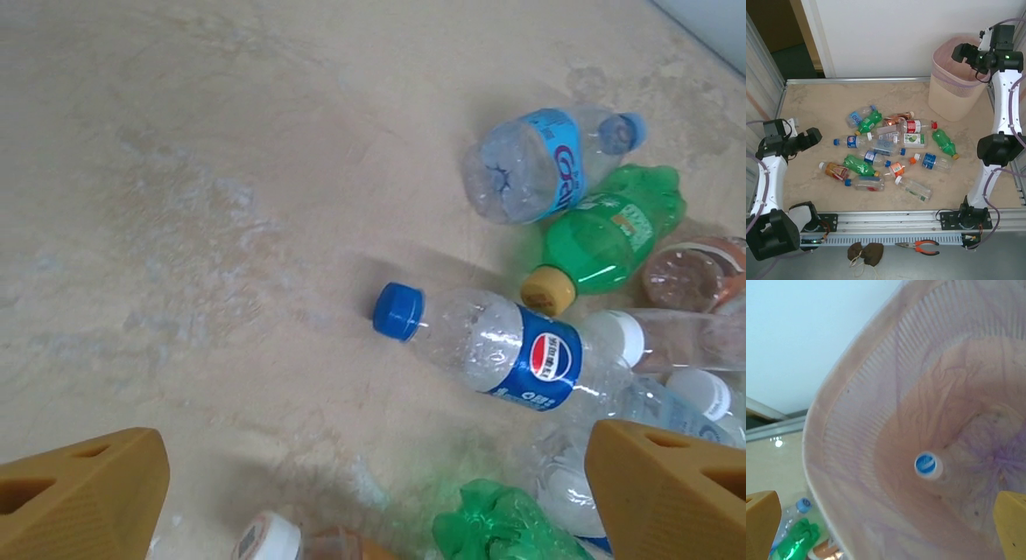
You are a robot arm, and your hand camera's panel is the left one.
Q: Is the gripper more to the left than the blue-cap bottle at (501, 351) is? Answer yes or no.
A: yes
Q: Please report the left/right offset of the green bottle at (600, 239) from the gripper. (Unit: centimetres) No need to be exact. Use signs: + is right.
A: 15
Q: Is the green bottle at (600, 239) beyond where the jaws end up after a 10 centimeters advance along their pointing direction? Answer yes or no.
A: yes
Q: Along the approach axis only, how far from the fingertips to the blue-cap bottle at (501, 351), in centimetres? No need to be exact.
A: 13
